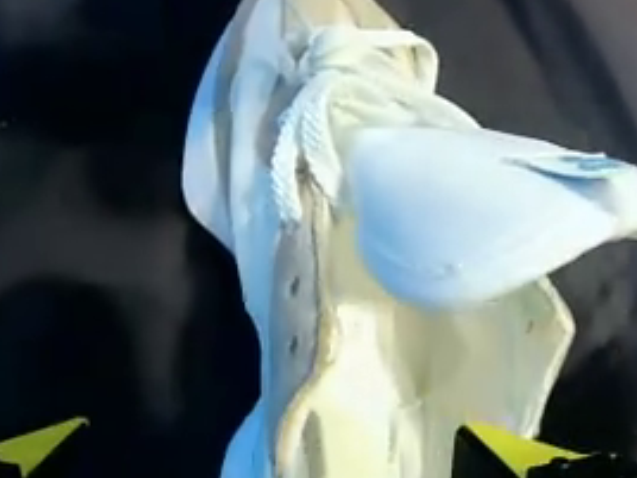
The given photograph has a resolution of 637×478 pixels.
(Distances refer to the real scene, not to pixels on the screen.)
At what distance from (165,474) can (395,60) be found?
17.6 centimetres

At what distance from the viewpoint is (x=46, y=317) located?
17.8 cm

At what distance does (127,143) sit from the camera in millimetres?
207

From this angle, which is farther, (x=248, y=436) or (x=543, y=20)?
(x=543, y=20)

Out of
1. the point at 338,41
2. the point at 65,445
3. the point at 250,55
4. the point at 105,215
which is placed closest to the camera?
the point at 65,445

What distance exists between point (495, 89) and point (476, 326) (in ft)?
0.641

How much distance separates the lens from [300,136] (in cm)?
12.3

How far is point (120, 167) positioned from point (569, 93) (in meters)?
0.316

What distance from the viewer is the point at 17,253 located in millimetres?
179

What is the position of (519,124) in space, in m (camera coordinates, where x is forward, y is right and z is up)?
(0.301, 0.130, 0.073)

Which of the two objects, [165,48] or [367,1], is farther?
[165,48]

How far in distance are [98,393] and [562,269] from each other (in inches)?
10.41

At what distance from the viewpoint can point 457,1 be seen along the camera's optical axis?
31.3cm

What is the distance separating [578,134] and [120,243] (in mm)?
312

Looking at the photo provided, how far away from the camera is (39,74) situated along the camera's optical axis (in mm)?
198

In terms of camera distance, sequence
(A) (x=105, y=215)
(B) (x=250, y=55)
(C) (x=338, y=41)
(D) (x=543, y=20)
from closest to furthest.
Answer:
(C) (x=338, y=41), (B) (x=250, y=55), (A) (x=105, y=215), (D) (x=543, y=20)

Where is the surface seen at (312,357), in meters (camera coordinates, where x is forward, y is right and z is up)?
(0.096, -0.001, -0.023)

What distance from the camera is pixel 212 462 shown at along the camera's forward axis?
18.9 centimetres

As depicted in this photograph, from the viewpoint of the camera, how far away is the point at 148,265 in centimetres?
19.9

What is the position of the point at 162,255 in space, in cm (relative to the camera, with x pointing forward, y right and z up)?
(20.2, -6.4, -0.7)

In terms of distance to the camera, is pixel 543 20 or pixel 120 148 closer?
pixel 120 148

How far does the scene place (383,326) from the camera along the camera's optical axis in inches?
7.38

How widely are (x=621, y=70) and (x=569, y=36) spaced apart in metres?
0.077
